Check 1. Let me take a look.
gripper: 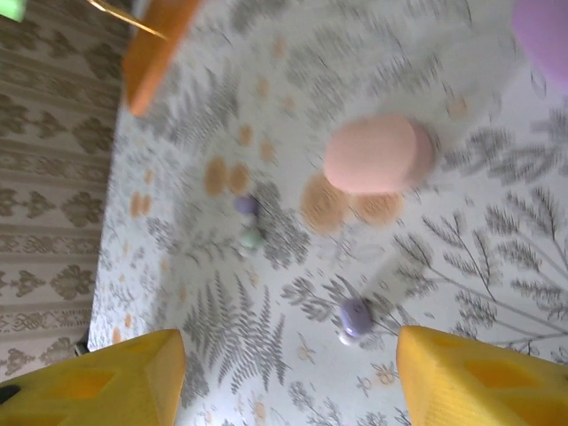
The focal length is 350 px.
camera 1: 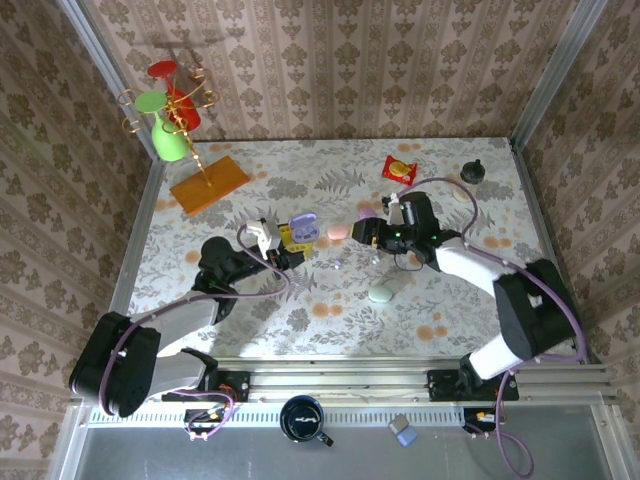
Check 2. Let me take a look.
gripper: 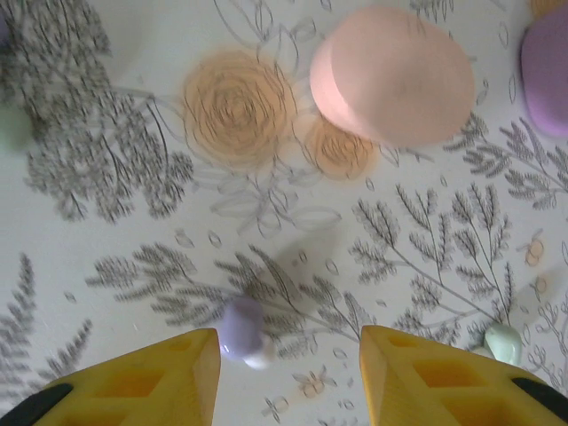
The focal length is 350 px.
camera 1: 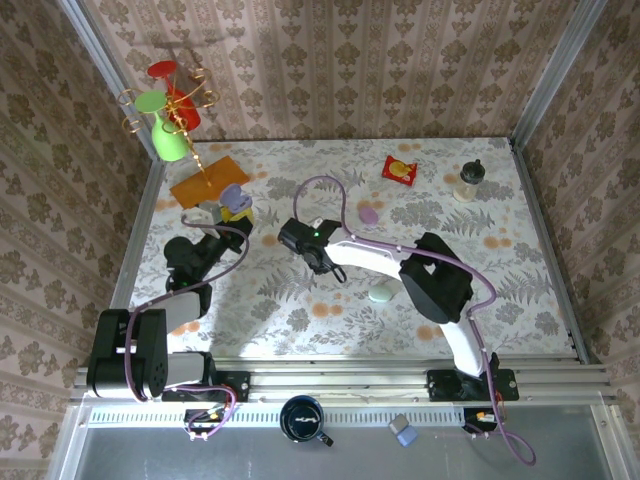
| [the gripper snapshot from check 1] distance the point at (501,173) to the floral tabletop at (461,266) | 1.9 inches. |
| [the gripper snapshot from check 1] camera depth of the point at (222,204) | 12.9 inches. |
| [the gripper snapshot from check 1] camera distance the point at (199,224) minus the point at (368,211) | 5.9 inches. |
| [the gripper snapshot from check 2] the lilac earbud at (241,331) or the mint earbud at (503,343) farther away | The mint earbud. |
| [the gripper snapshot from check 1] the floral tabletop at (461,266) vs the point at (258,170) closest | The floral tabletop at (461,266). |
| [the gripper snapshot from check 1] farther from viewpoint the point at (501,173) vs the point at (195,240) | The point at (195,240). |
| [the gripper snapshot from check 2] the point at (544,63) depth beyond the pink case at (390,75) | 1.5 inches. |
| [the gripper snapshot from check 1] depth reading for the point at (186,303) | 14.3 inches. |
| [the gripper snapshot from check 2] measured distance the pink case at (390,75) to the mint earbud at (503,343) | 5.1 inches. |
